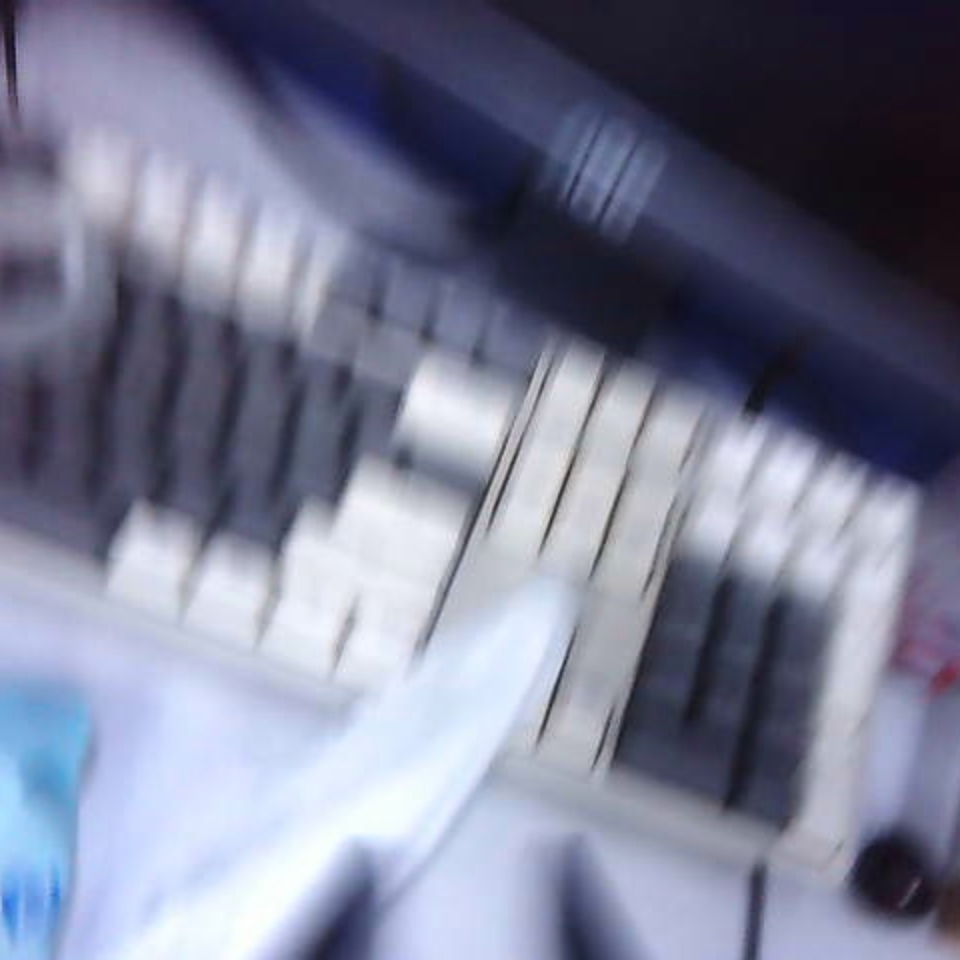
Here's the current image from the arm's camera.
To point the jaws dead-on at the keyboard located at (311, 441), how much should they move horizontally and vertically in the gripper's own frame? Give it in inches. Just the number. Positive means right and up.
[-2.8, -2.4]
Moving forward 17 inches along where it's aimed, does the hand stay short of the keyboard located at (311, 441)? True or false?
False
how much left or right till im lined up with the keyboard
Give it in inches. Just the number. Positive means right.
-2.8
